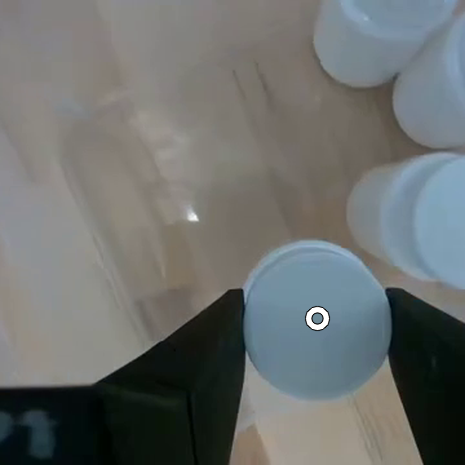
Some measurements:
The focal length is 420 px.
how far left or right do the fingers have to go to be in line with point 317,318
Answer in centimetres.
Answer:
0.2 centimetres left
